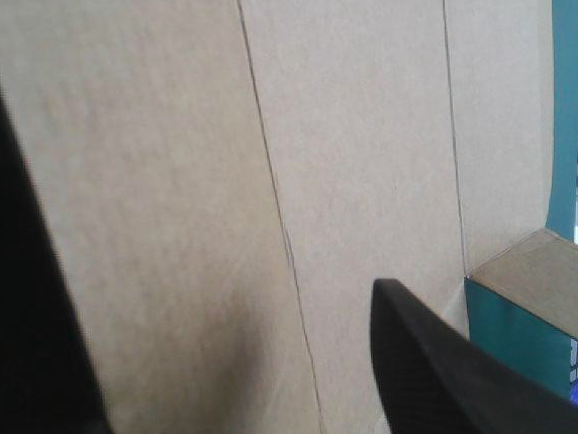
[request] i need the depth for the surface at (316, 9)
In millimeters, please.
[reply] 156 millimeters
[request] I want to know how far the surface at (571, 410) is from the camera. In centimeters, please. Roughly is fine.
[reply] 7 centimeters
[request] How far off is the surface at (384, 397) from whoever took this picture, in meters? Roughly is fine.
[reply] 0.11 meters
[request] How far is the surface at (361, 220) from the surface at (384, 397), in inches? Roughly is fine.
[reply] 3 inches
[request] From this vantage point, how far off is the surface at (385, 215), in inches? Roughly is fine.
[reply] 8 inches
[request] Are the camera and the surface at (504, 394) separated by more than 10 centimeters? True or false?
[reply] false
